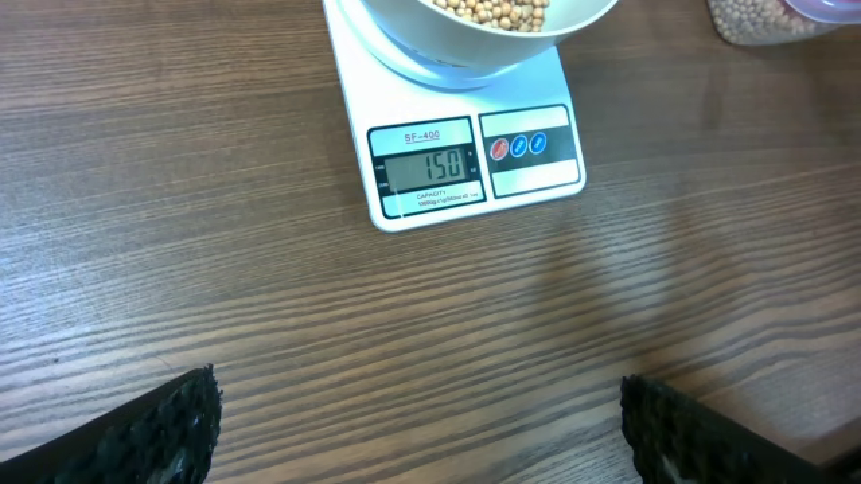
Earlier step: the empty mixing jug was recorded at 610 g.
Operator: Which direction and how far sideways to align the fingertips with the scale at pixel (424, 164)? (in mm) Roughly is fine.
Robot: Something like 5 mm to the left.
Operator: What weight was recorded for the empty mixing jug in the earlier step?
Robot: The empty mixing jug was recorded at 610 g.
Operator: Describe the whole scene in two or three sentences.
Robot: A white digital device with a small display and a few round buttons sits on a dark wood-grain surface, with a pale bowl of round, beige grains or beans on top of it. Part of a clear container holding similar small round pieces is visible in the upper right corner. Two dark gripper fingers reach in from the bottom corners.
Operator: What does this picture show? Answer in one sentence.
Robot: It shows a robot gripper's view of a wooden surface where a bowl of small round beige pieces is being weighed.
Operator: How far does the hand need to go straight ahead to be even with the scale at pixel (424, 164)? (in mm) Roughly is fine.
Robot: Around 189 mm to go.
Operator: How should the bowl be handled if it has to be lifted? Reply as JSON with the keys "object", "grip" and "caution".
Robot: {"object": "bowl", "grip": "hold it firmly by the rim or side and keep it level", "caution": "lift slowly so the loose contents do not spill"}
